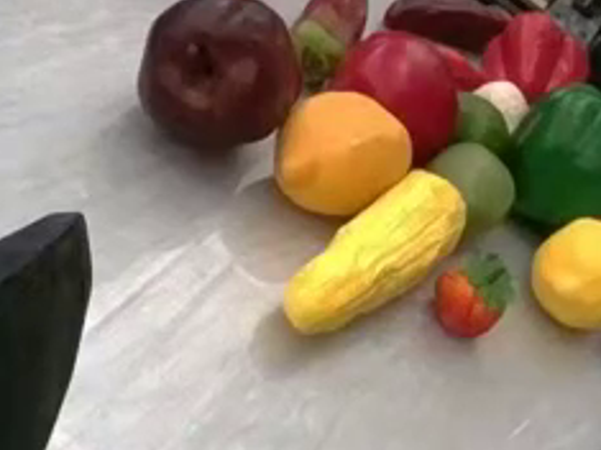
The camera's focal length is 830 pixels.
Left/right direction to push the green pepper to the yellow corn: left.
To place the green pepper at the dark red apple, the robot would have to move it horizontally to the left in the image.
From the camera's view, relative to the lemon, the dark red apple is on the left.
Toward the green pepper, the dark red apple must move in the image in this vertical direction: down.
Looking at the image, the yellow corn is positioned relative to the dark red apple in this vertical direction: down.
